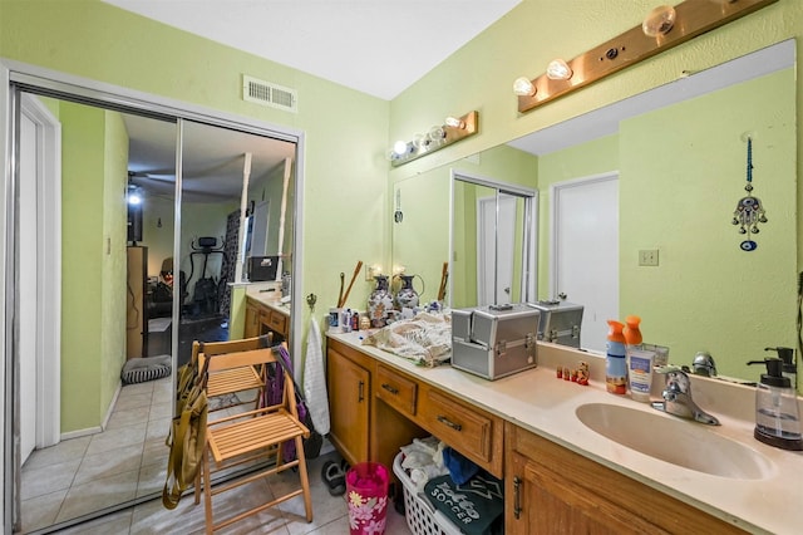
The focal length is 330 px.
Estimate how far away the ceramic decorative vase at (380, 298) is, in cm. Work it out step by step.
Edges: (388, 276), (373, 327)
Actual span ~ 37.1 cm
Span in pixels = sqrt((388 - 373)**2 + (327 - 276)**2) = 53 px
Distance from the camera = focal length * actual span / span in pixels = 330 * 37.1 / 53 = 231.0 cm
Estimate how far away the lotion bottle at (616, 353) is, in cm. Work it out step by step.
Edges: (616, 320), (616, 394)
Actual span ~ 26.8 cm
Span in pixels = 394 - 320 = 74 px
Distance from the camera = focal length * actual span / span in pixels = 330 * 26.8 / 74 = 119.5 cm
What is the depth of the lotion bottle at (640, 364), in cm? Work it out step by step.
Edges: (637, 316), (644, 402)
Actual span ~ 29.8 cm
Span in pixels = sqrt((644 - 637)**2 + (402 - 316)**2) = 86 px
Distance from the camera = focal length * actual span / span in pixels = 330 * 29.8 / 86 = 114.3 cm
